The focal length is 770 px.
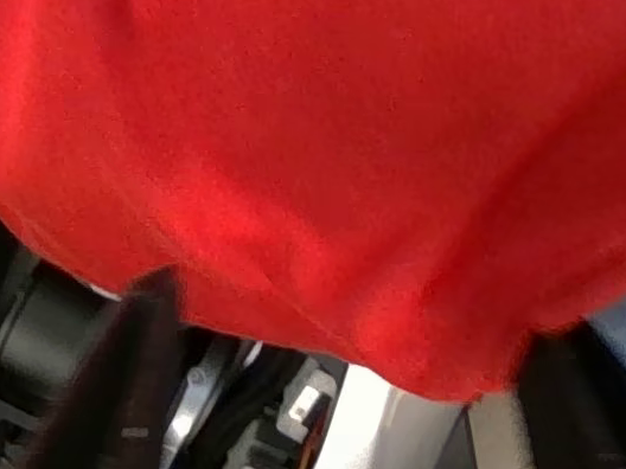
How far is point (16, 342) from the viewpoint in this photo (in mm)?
494

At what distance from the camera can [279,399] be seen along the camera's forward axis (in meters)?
0.535

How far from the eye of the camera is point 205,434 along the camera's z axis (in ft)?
1.766

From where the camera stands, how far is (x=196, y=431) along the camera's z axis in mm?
532
